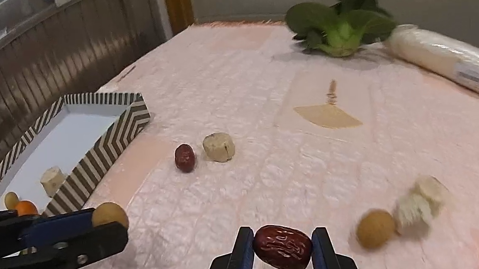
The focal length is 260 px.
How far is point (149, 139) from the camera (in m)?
0.261
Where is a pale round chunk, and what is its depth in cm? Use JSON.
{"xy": [219, 146], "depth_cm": 22.2}
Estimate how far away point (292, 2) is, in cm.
60.4
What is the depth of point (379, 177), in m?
0.208
